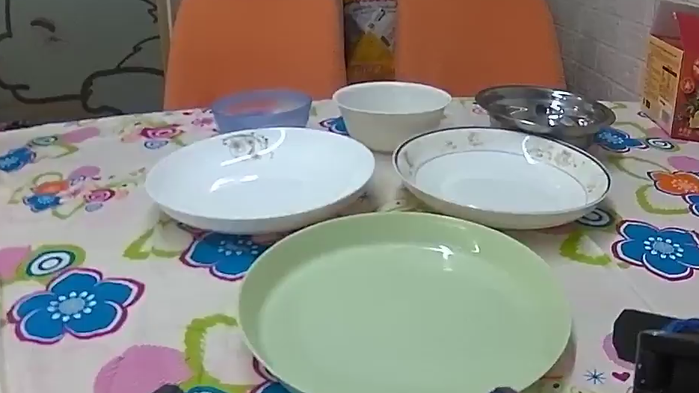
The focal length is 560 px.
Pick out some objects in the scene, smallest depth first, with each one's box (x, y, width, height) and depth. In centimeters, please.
- white oval plate: [146, 128, 229, 107]; 47.0 cm
- white plate with rim: [394, 127, 216, 102]; 47.1 cm
- stainless steel bowl: [475, 86, 140, 62]; 54.1 cm
- blue translucent bowl: [211, 90, 101, 43]; 56.3 cm
- white bowl: [333, 81, 119, 71]; 56.4 cm

